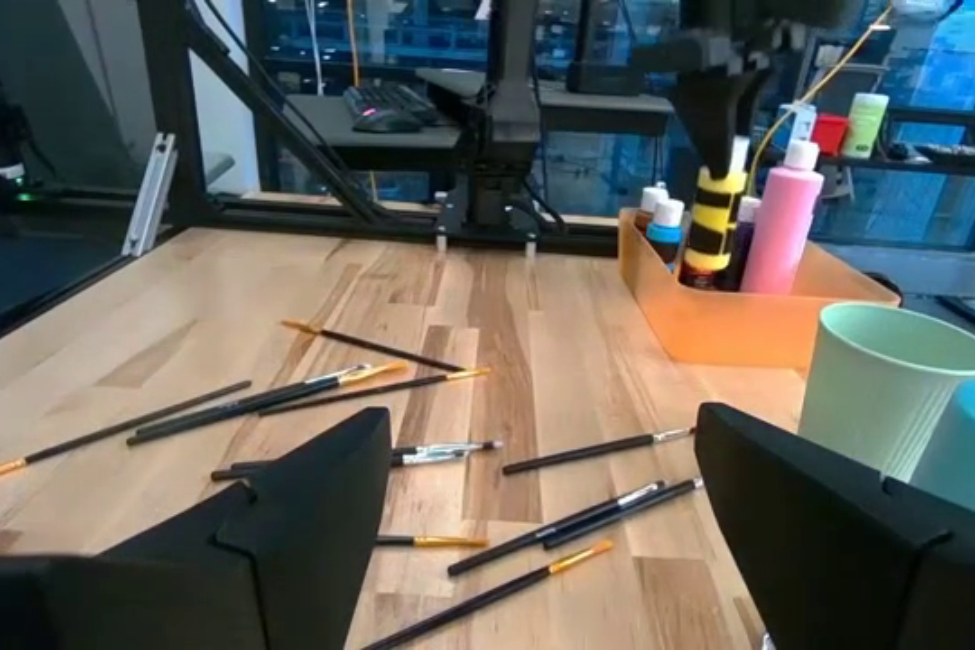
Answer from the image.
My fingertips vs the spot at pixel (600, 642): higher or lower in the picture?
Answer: higher
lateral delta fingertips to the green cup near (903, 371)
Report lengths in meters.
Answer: right: 0.183 m
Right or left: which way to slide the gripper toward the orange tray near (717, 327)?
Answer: right
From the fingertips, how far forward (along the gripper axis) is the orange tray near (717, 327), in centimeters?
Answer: 34.1 cm
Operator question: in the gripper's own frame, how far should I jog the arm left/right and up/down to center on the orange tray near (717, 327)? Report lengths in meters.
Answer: right: 0.164 m, then down: 0.111 m
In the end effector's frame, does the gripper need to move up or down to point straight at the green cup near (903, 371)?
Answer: down
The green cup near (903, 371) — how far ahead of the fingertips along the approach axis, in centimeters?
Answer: 15.6 cm
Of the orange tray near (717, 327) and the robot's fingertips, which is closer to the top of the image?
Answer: the orange tray near (717, 327)
